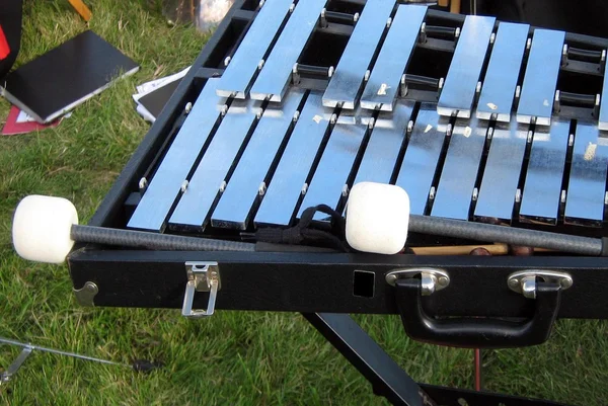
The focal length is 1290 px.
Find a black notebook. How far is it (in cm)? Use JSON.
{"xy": [158, 97], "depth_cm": 210.2}
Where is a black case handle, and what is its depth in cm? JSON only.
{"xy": [476, 325], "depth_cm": 108.2}
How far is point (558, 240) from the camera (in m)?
1.060
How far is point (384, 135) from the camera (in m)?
1.212
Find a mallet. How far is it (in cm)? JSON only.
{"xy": [395, 223], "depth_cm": 102.6}
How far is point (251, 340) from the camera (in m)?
1.642
